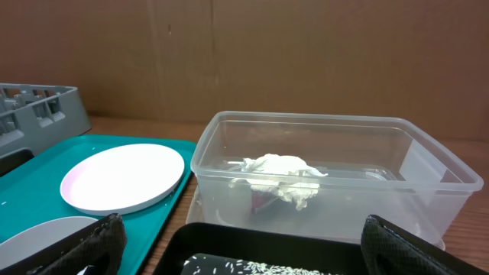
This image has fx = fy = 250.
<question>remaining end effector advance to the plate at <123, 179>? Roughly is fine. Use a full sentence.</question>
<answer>Along the gripper's pointing direction, the plate at <123, 179> lies ahead of the fingertips by 11 inches.</answer>
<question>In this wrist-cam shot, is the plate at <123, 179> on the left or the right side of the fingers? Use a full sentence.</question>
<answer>The plate at <123, 179> is positioned to the gripper's left.</answer>
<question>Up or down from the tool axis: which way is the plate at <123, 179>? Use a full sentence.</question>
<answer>To aim directly at the plate at <123, 179>, the end effector must shift, in its own frame, down.</answer>
